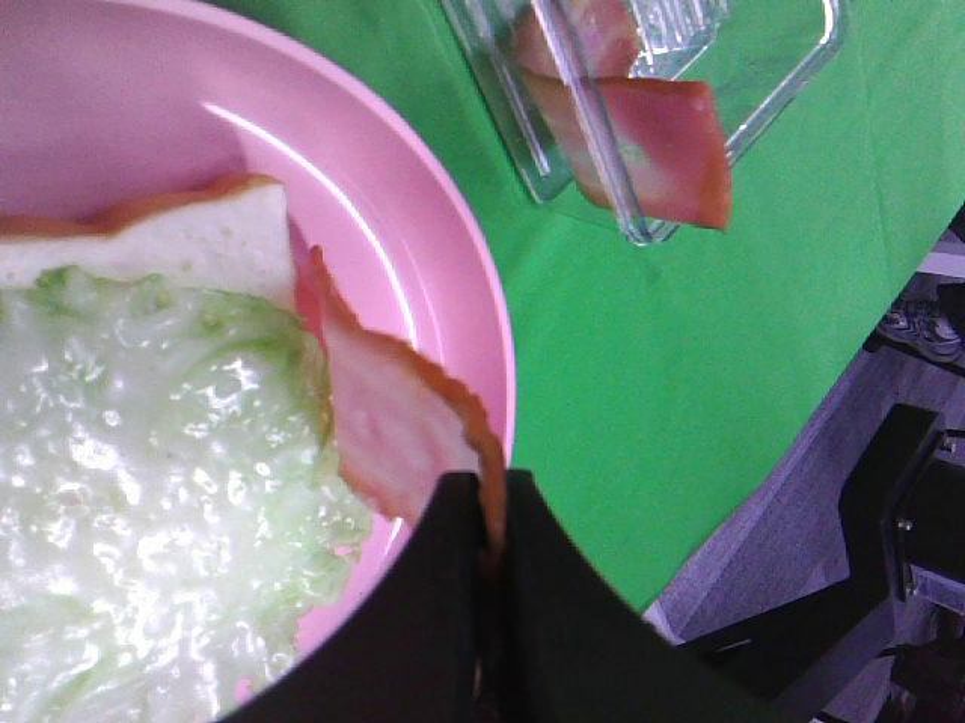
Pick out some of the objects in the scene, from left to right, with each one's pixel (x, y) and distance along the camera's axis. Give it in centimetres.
- pink plate: [103, 103], 15.3 cm
- bread slice: [231, 234], 16.0 cm
- clear plastic container: [756, 57], 27.5 cm

